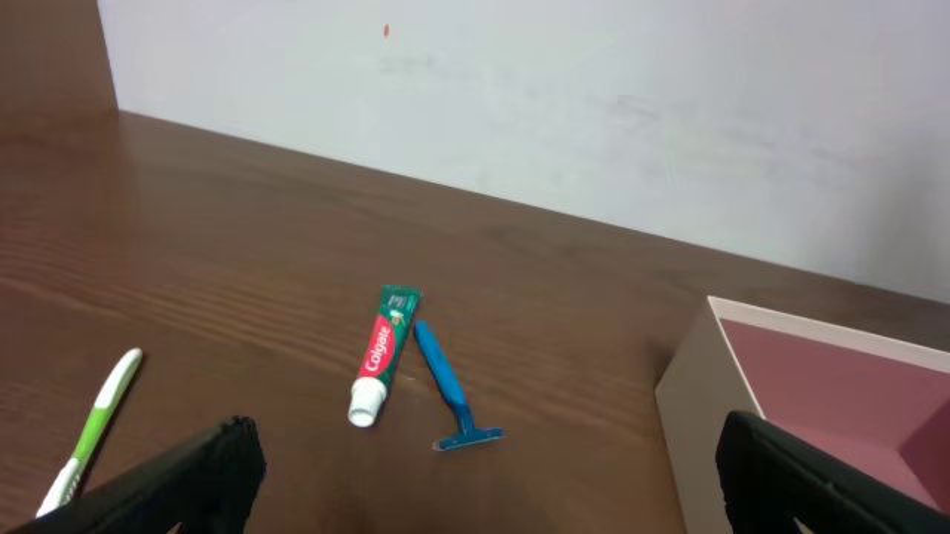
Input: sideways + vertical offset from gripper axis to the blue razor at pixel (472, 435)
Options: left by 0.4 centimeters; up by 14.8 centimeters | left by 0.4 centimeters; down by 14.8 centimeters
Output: left by 0.4 centimeters; down by 14.8 centimeters
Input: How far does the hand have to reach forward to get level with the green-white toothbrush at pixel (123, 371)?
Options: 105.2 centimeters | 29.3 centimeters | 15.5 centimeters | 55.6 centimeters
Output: 15.5 centimeters
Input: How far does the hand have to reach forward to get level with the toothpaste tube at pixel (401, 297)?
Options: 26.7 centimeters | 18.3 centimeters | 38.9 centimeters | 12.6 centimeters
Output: 26.7 centimeters
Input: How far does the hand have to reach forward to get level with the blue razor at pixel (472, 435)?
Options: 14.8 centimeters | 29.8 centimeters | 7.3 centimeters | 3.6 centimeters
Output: 14.8 centimeters
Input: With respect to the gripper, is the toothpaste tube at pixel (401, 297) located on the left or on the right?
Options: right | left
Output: left
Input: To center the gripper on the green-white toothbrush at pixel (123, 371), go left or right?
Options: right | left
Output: left
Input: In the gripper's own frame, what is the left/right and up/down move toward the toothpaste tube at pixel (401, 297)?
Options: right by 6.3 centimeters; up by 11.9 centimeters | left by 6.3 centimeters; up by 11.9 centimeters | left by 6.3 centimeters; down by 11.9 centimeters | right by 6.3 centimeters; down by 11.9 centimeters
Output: left by 6.3 centimeters; down by 11.9 centimeters
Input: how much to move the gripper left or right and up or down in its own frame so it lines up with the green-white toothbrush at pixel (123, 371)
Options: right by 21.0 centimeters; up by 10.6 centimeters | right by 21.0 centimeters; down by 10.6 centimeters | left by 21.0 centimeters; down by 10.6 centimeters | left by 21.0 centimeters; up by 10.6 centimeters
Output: left by 21.0 centimeters; down by 10.6 centimeters
